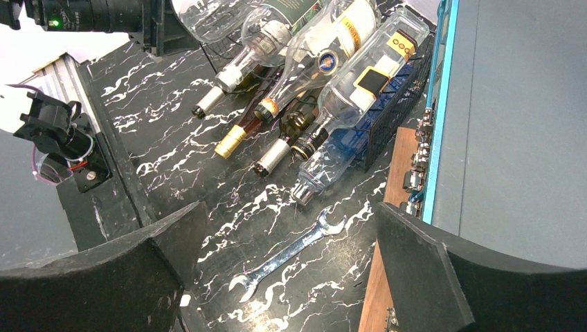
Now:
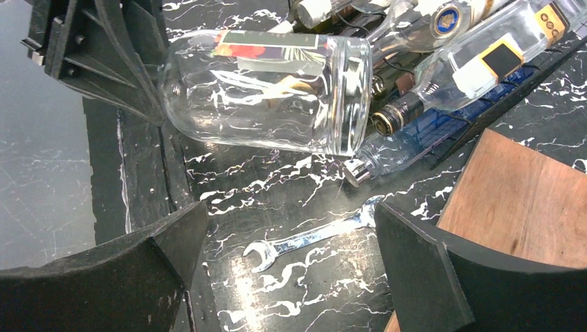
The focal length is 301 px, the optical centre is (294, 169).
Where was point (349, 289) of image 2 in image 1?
[323, 292]
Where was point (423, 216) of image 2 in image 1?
[369, 213]
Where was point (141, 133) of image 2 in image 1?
[118, 211]
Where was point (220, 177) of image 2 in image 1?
hidden
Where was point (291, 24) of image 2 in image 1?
[220, 88]
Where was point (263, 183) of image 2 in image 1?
[231, 224]
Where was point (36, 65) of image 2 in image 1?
[10, 179]
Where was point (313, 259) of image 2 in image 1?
[288, 276]
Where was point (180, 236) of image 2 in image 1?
on the gripper
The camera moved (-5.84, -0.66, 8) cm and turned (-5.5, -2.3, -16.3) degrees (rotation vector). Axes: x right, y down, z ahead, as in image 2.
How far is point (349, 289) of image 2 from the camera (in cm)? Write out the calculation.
Same point in image 1: (323, 292)
Lens distortion: small
Corrected for the turn = (323, 292) rotated by (5.5, 2.3, 16.3) degrees = (303, 265)
Shift in x = 303 - 349 = -46 px
Pixels from centre = 303 - 294 = 9 px
Depth = (focal length * move right - pixels from centre * move ahead) / shift = (301 * (-5.84) - 9 * 8) / (-46) = (-1757.84 - 72) / (-46) = -1829.84 / (-46) = 39.8 cm
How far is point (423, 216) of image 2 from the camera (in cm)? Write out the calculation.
Same point in image 1: (369, 213)
Lens distortion: small
Corrected for the turn = (369, 213) rotated by (5.5, 2.3, 16.3) degrees = (369, 205)
Shift in x = 369 - 423 = -54 px
Pixels from centre = 369 - 294 = 75 px
Depth = (focal length * move right - pixels from centre * move ahead) / shift = (301 * (-5.84) - 75 * 8) / (-54) = (-1757.84 - 600) / (-54) = -2357.84 / (-54) = 43.7 cm
